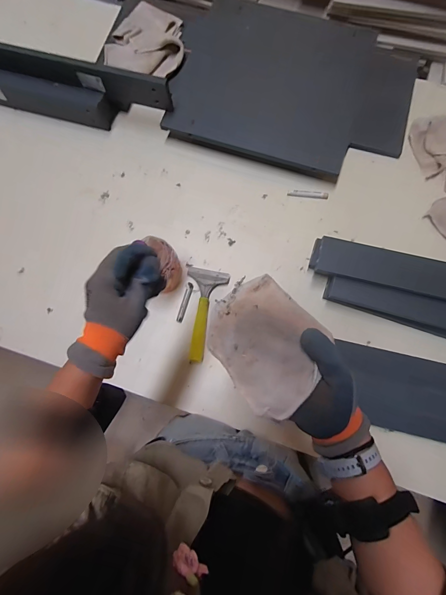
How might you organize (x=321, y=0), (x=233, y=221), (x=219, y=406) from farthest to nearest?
1. (x=321, y=0)
2. (x=233, y=221)
3. (x=219, y=406)

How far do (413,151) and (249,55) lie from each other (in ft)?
1.63

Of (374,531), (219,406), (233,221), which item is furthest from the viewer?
(233,221)

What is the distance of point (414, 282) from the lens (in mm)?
645

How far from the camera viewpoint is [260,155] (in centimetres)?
79.3

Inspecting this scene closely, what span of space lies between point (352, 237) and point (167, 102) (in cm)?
56.3

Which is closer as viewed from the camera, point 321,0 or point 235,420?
point 235,420

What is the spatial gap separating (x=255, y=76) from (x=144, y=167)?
0.36 meters

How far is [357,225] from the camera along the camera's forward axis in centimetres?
74.7

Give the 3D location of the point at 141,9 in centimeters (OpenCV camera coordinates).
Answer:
(-23.4, -83.2, 86.8)

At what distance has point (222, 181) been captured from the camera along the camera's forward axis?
77.3cm

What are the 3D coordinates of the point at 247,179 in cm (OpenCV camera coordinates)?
(6.2, -30.3, 77.6)

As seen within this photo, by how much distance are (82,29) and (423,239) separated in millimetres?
1267

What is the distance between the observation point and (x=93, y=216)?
30.07 inches

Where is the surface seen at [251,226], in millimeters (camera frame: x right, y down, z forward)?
(72, -176, 749)

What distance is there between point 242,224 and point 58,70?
2.025ft

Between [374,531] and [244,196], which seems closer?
[374,531]

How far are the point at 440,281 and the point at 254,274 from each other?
0.40m

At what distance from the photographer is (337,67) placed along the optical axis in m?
0.77

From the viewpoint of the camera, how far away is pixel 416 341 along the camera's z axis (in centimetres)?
68.6

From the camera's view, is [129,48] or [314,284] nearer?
[314,284]

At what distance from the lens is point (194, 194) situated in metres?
0.77

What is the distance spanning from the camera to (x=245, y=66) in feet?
2.54
